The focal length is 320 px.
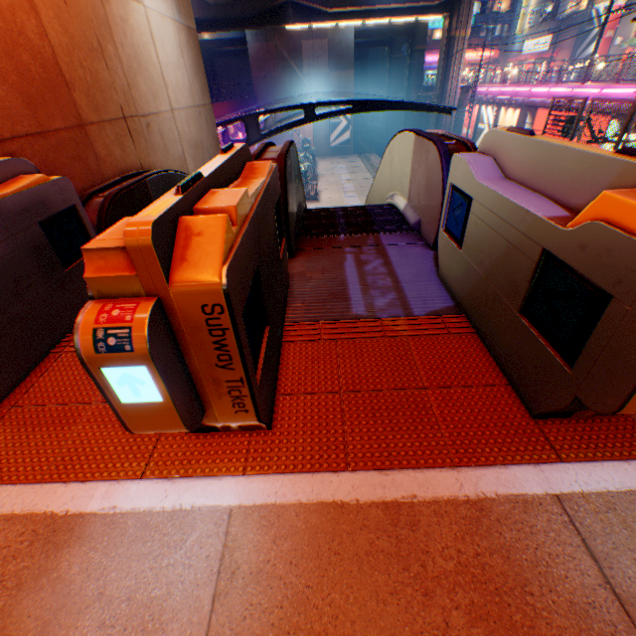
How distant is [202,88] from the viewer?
26.1 ft

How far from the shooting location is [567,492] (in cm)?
145

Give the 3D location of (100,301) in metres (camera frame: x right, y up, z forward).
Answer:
(-0.76, 0.06, 1.11)

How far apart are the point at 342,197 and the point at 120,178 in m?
25.0

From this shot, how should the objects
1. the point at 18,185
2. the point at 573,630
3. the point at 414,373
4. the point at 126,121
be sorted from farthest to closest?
the point at 126,121 → the point at 18,185 → the point at 414,373 → the point at 573,630

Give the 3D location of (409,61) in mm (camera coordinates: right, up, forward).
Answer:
(11427, 31934, 39531)

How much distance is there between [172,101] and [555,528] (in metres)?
8.08

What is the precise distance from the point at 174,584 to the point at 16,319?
2.04 m

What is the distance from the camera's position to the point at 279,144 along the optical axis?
42.4 metres

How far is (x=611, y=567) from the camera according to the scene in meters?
1.22

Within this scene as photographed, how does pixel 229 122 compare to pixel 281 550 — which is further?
pixel 229 122

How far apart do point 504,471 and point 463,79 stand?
7471cm

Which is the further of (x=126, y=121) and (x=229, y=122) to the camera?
(x=229, y=122)

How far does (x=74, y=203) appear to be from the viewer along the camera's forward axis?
8.97 feet

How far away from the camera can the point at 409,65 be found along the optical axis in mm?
41719

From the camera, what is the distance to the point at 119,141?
4.51m

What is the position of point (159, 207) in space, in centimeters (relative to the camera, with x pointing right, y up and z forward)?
(-57, 40, 114)

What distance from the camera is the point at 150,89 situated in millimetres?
5434

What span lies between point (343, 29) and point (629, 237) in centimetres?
4731

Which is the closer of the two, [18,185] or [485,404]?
[485,404]

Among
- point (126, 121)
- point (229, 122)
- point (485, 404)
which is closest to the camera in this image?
point (485, 404)

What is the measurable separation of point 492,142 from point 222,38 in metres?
50.8

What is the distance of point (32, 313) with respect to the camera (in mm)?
2291
